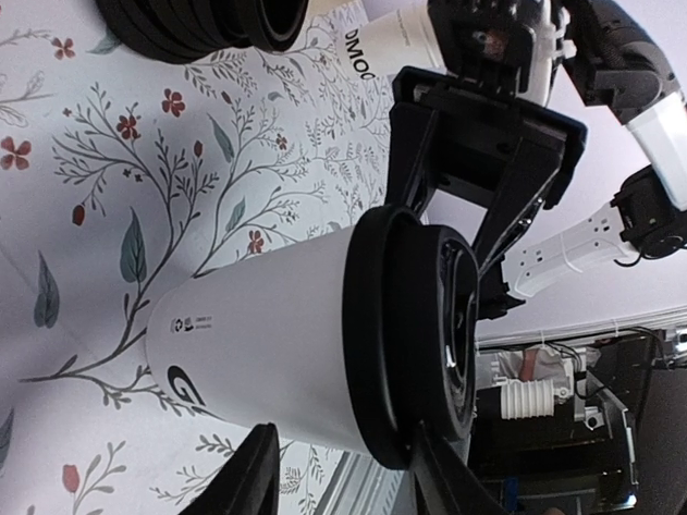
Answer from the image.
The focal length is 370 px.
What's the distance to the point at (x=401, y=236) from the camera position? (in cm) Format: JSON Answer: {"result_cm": 10.0}
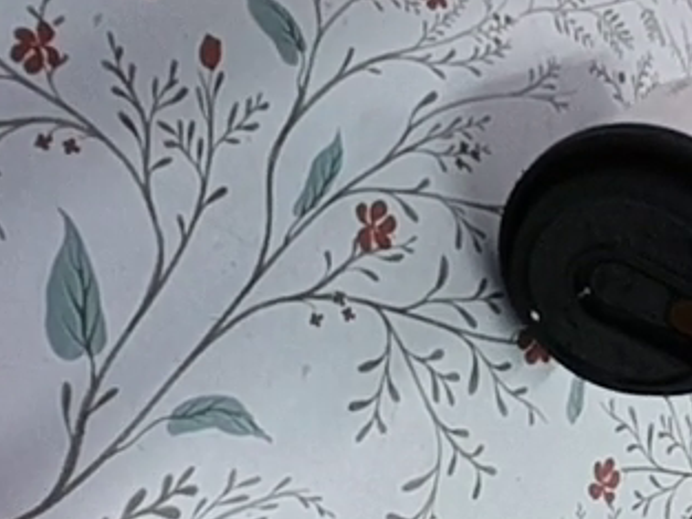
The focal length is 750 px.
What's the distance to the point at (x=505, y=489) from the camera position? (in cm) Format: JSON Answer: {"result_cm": 22.6}
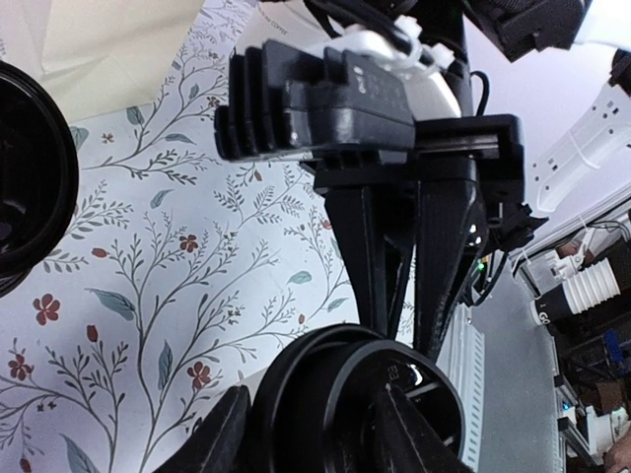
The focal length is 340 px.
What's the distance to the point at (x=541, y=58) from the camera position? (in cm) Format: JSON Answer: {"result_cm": 44.5}
